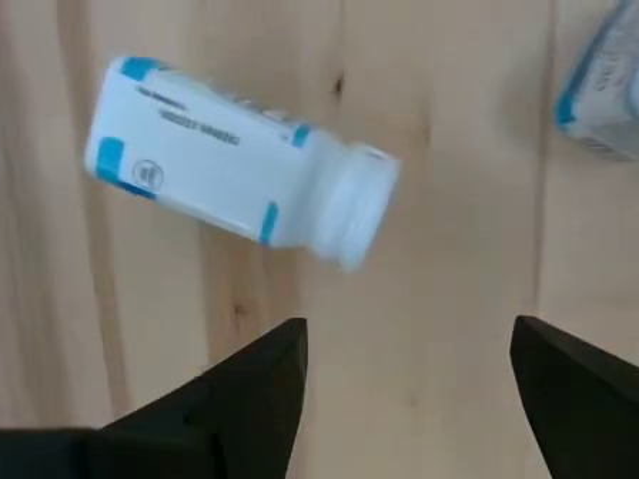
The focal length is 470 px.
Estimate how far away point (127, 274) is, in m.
0.180
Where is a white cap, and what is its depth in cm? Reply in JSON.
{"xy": [360, 193], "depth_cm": 13.6}
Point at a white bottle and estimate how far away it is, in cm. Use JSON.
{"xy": [248, 170], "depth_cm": 12.7}
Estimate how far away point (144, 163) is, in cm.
12.3
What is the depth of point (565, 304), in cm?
18.3
